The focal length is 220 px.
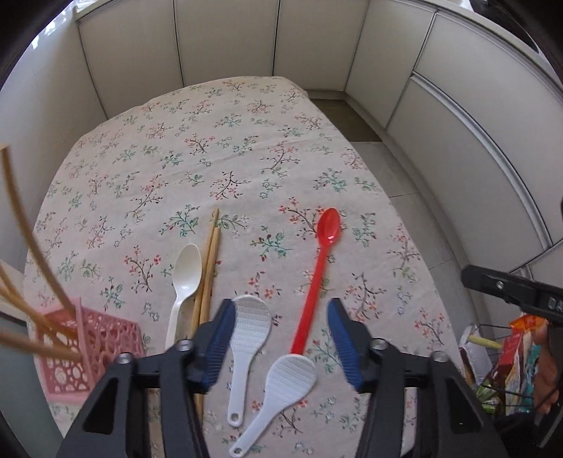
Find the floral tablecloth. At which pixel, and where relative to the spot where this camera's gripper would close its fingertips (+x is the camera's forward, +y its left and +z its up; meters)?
(225, 141), offset (0.183, 0.092, 0.206)

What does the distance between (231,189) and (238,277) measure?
11.7 cm

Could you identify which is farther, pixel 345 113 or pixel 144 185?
pixel 345 113

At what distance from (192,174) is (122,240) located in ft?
0.440

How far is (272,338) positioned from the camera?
201mm

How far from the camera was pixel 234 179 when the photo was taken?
280mm

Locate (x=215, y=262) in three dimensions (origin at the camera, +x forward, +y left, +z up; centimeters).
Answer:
(22.6, 7.2, -1.7)

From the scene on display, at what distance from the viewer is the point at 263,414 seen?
0.165m

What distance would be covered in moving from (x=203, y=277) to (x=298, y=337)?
11.4cm

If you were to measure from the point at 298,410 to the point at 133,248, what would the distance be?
0.261 m

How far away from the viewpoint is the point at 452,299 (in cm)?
57.4

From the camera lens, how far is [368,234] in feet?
0.849

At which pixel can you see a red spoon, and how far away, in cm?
(318, 271), 22.7 cm

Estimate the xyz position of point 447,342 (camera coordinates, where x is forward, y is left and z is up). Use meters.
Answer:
(0.206, -0.219, -0.126)

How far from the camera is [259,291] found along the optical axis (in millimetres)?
219

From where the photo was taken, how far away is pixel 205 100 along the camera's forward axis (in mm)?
363

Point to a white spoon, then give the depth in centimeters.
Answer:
(182, 285), 20.5 centimeters

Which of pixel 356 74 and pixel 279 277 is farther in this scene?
pixel 356 74

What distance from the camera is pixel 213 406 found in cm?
16.4

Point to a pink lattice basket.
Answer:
(88, 349)

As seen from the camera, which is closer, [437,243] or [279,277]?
[279,277]
